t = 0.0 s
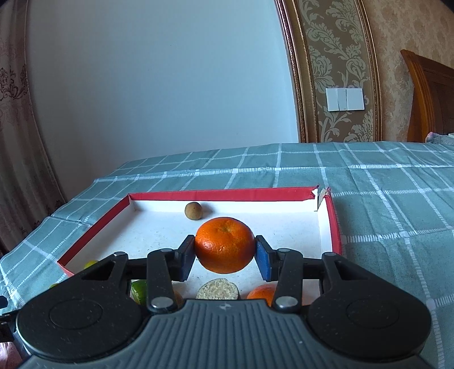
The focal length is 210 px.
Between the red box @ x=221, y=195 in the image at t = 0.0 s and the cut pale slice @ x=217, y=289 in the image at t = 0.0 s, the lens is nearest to the cut pale slice.
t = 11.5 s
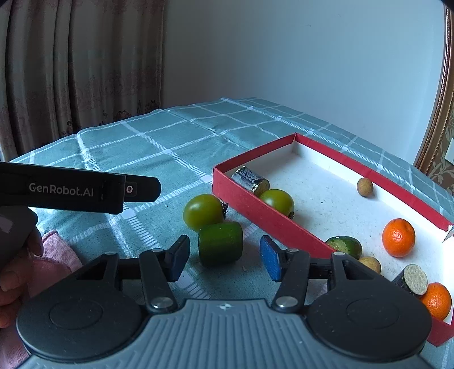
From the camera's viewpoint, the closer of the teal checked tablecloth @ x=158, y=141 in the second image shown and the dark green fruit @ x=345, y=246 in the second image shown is the dark green fruit.
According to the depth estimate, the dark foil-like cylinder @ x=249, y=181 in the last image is 198 mm from the camera.
